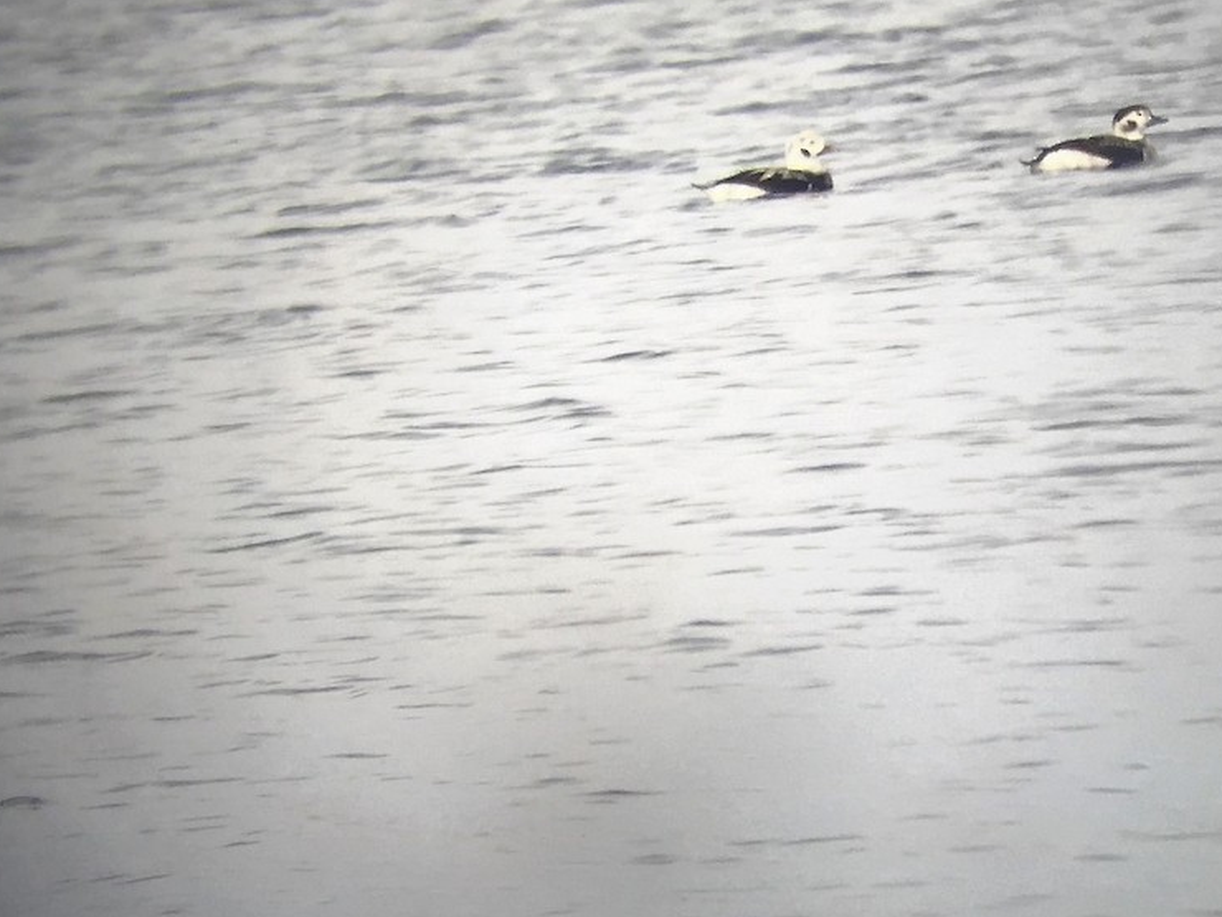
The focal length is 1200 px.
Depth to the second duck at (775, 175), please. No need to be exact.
The second duck at (775, 175) lies at roughly 352 cm from the camera.
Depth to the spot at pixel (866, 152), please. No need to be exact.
The spot at pixel (866, 152) lies at roughly 351 cm from the camera.
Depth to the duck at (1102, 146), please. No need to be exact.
The duck at (1102, 146) lies at roughly 346 cm from the camera.
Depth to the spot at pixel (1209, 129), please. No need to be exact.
The spot at pixel (1209, 129) lies at roughly 344 cm from the camera.
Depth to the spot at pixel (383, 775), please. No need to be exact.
The spot at pixel (383, 775) lies at roughly 368 cm from the camera.
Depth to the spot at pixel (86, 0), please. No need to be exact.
The spot at pixel (86, 0) lies at roughly 365 cm from the camera.
